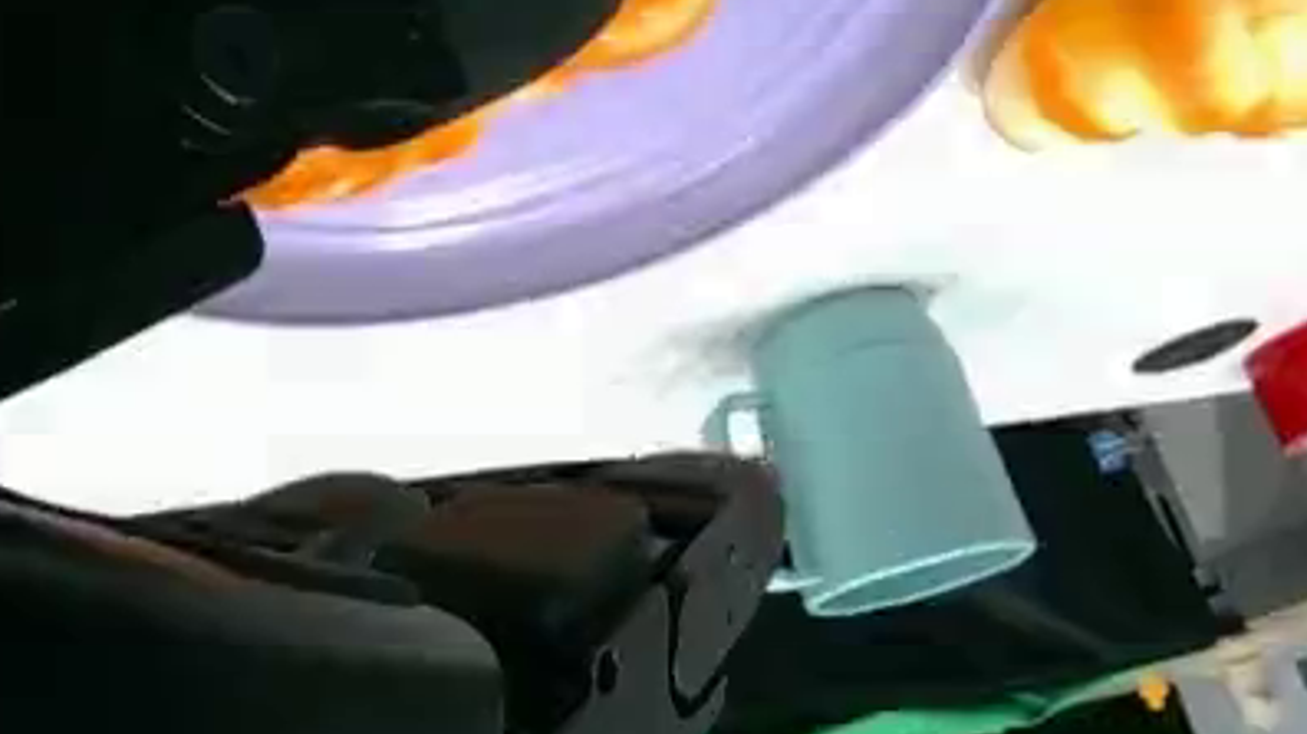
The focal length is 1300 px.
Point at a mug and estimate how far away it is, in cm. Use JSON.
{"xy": [877, 445], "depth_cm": 41.7}
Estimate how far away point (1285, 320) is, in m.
0.588
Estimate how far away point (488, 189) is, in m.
0.307
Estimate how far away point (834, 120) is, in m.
0.289
